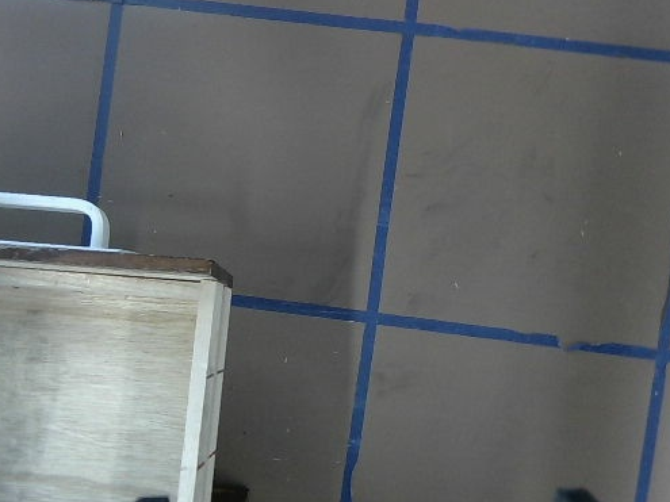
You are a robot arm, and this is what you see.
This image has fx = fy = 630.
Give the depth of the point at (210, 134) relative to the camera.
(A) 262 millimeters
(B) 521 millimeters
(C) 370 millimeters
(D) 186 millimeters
(B)
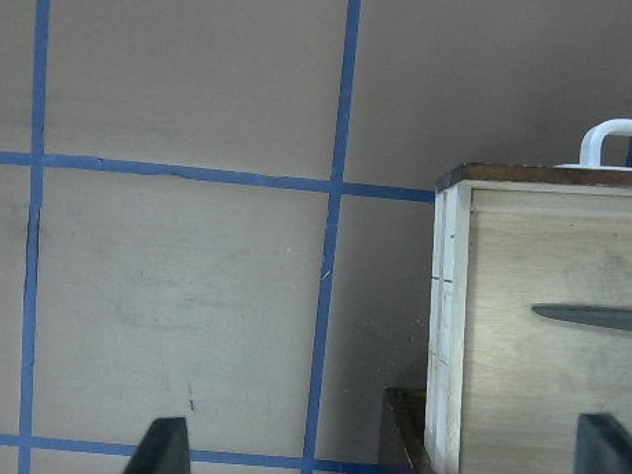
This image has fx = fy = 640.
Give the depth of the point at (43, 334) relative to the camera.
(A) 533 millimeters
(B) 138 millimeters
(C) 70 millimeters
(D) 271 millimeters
(A)
